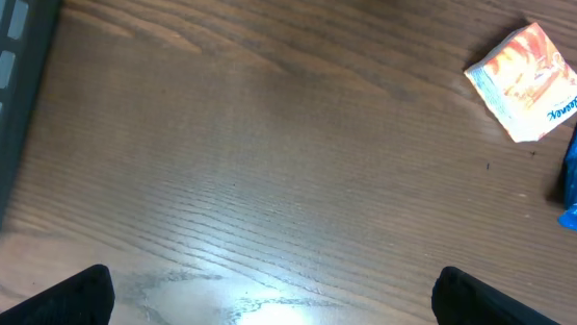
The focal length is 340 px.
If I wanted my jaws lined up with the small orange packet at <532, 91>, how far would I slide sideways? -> right by 197 mm
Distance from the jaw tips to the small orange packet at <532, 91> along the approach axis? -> 179 mm
